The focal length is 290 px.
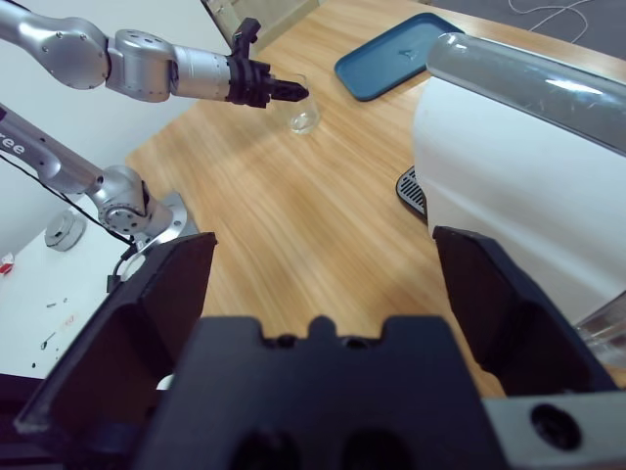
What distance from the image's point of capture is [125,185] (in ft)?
1.593

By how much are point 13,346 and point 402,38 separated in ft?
3.535

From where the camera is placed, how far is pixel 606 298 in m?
0.189

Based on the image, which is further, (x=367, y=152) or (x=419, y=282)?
(x=367, y=152)

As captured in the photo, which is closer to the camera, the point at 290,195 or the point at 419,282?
the point at 419,282

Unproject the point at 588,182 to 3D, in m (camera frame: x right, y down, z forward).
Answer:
(0.155, -0.038, 0.165)

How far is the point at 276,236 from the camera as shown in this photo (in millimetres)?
493

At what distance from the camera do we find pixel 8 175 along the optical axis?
2.346ft

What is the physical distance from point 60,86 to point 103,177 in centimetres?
41.4

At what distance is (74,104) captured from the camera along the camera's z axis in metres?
0.697

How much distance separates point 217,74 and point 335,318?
39.0 cm

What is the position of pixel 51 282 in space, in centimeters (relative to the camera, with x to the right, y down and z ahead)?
(-63.0, 7.9, 66.7)

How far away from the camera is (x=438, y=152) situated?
0.246 metres

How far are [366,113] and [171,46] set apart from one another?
33.3 centimetres

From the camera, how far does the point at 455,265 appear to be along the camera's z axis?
11.1 centimetres

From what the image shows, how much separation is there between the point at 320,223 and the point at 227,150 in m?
0.329

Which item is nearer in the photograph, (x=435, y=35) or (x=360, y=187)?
(x=360, y=187)

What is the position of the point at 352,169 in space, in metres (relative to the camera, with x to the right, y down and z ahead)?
(0.055, -0.136, 0.503)

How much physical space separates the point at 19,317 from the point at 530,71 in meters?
1.000

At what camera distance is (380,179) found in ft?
1.552

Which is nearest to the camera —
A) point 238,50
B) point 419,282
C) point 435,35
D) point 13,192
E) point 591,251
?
point 591,251

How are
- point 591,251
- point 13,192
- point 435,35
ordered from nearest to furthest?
point 591,251
point 435,35
point 13,192

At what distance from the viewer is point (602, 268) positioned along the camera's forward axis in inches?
7.10
